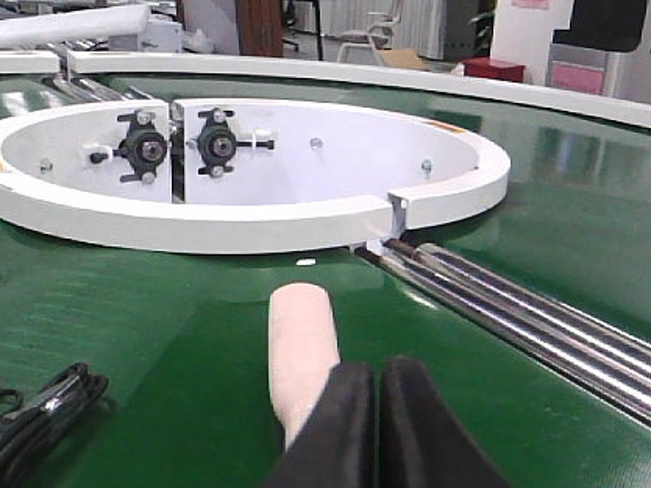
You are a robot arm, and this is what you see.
[request] Between the spot at pixel [640, 412] and the broom at [302, 351], which is at greater depth?
A) the broom at [302, 351]
B) the spot at pixel [640, 412]
[reply] B)
[request] Estimate the camera's range to the spot at pixel [497, 106].
A) 1.55 m
B) 0.55 m
C) 0.92 m
D) 0.33 m
[reply] A)
[request] What is the direct line distance between the broom at [302, 351] and the spot at pixel [640, 412]?
A) 0.41 m
B) 0.13 m
C) 0.23 m
[reply] C)
[request] What depth would a depth sensor at the camera report for the spot at pixel [53, 47]?
A) 1.94 m
B) 1.08 m
[reply] A)
[request] distance from camera to the spot at pixel [604, 109]?
A) 1.47 m
B) 6.91 m
C) 3.18 m
D) 0.68 m
[reply] A)
